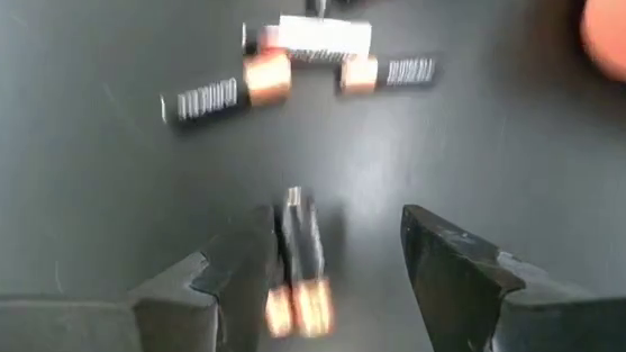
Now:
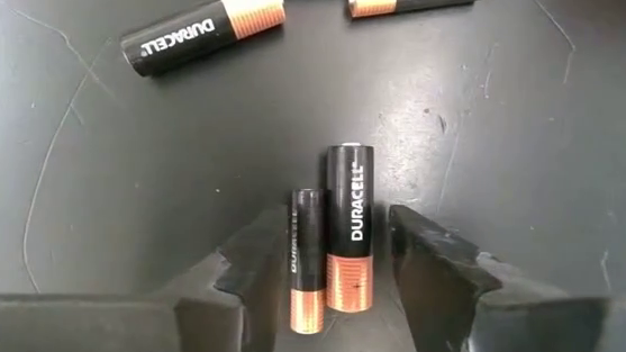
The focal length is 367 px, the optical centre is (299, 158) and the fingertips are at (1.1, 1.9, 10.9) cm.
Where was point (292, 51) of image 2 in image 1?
[292, 115]
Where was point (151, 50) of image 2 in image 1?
[185, 112]
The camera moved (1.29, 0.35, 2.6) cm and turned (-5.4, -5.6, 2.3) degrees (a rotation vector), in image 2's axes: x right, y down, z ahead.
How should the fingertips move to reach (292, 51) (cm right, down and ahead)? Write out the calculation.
Same point in image 1: (292, 115)
Lens distortion: small
Without the rotation = (292, 115) rotated by (5.4, 5.6, -2.3) degrees = (326, 79)
Parallax in x = 326 - 292 = 34 px
Pixels from centre = 326 - 299 = 27 px
Depth = (focal length * move right - pixels from centre * move ahead) / parallax = (367 * 1.29 - 27 * 2.6) / 34 = (473.43 - 70.2) / 34 = 403.23 / 34 = 11.9 cm
Right of the camera = (x - centre x) * depth / focal length = (292 - 299) * 11.9 / 367 = -0.2 cm
Down from the camera = (y - centre y) * depth / focal length = (51 - 158) * 11.9 / 367 = -3.5 cm
From the fingertips = (right, down, depth) - fingertips = (-0.2, -3.5, 11.9) - (1.1, 1.9, 10.9) = (-1.3, -5.4, 1.0) cm
Between the fingers? no
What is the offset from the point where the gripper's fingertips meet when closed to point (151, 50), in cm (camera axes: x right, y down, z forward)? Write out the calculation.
Same point in image 1: (185, 112)
Lens distortion: small
Without the rotation = (185, 112) rotated by (5.4, 5.6, -2.3) degrees = (219, 82)
Parallax in x = 219 - 151 = 68 px
Pixels from centre = 219 - 299 = -80 px
Depth = (focal length * move right - pixels from centre * move ahead) / parallax = (367 * 1.29 - (-80) * 2.6) / 68 = (473.43 - (-208)) / 68 = 681.43 / 68 = 10.0 cm
Right of the camera = (x - centre x) * depth / focal length = (151 - 299) * 10.0 / 367 = -4.0 cm
Down from the camera = (y - centre y) * depth / focal length = (50 - 158) * 10.0 / 367 = -2.9 cm
From the fingertips = (right, down, depth) - fingertips = (-4.0, -2.9, 10.0) - (1.1, 1.9, 10.9) = (-5.1, -4.8, -0.9) cm
Between the fingers? no
